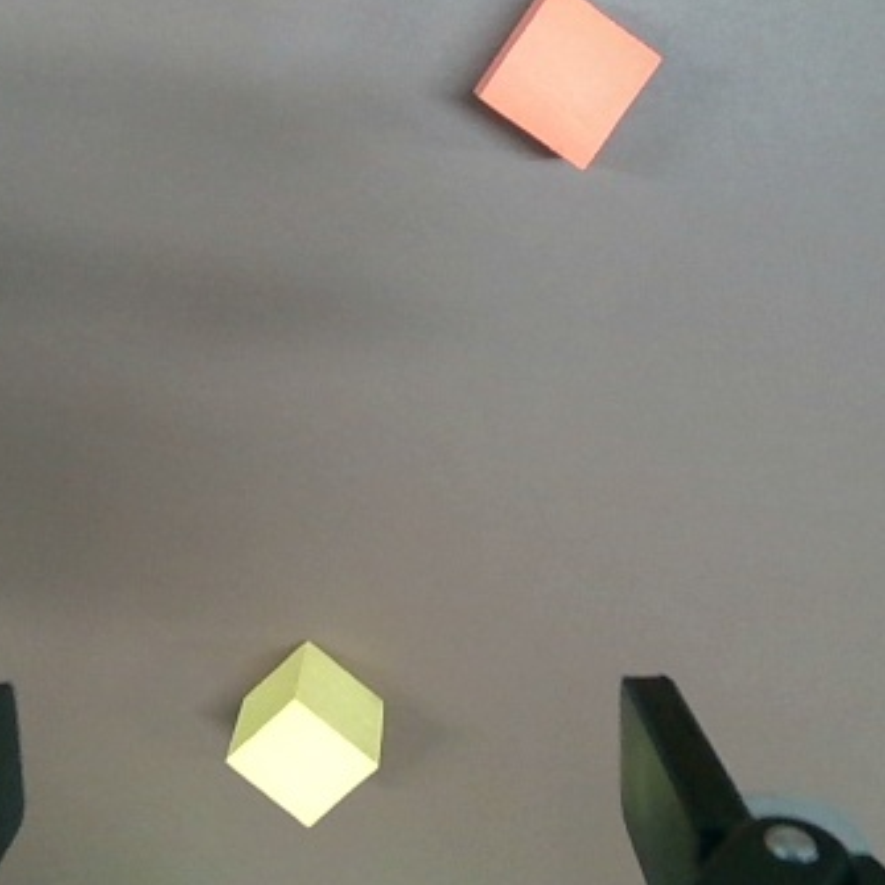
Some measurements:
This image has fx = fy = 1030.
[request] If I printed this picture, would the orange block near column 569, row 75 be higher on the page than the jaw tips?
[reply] Yes.
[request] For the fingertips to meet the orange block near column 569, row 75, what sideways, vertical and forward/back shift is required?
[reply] 9.5 cm right, then 13.6 cm up, then 31.5 cm forward.
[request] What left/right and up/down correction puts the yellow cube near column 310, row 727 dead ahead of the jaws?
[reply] 2.9 cm left, then 20.7 cm down.
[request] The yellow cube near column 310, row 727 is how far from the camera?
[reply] ~56.0 cm.
